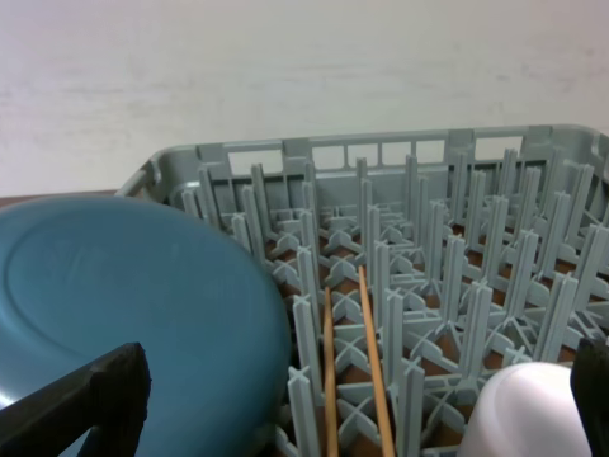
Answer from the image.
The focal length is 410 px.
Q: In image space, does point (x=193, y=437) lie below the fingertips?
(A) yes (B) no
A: A
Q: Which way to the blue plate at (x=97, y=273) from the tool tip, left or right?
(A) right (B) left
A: B
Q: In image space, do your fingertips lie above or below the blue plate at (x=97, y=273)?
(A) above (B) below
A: B
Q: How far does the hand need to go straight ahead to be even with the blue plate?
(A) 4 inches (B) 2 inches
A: A
